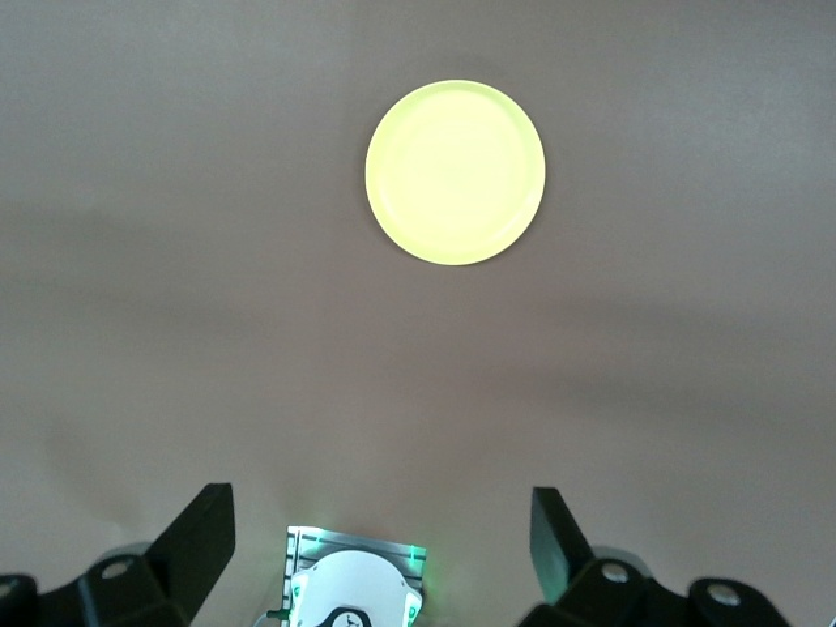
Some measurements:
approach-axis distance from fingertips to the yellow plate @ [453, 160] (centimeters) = 38.7
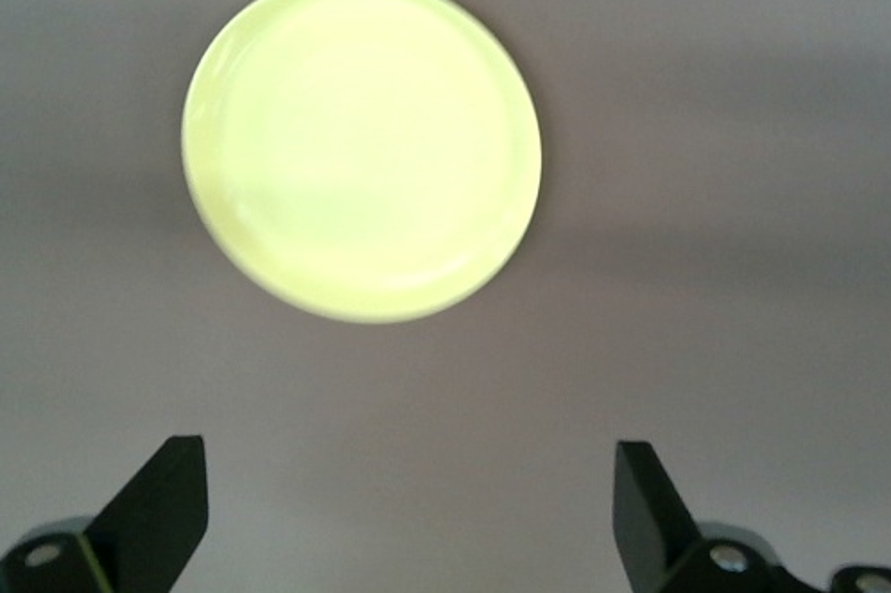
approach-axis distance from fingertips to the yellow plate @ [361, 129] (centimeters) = 21.2
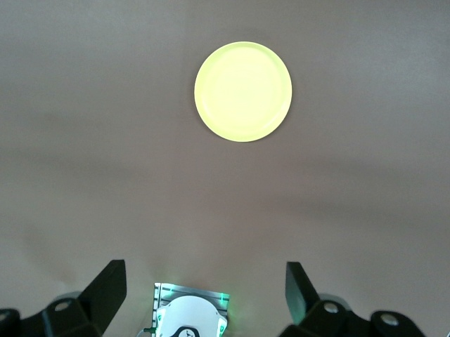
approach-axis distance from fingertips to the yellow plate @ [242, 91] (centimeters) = 38.6
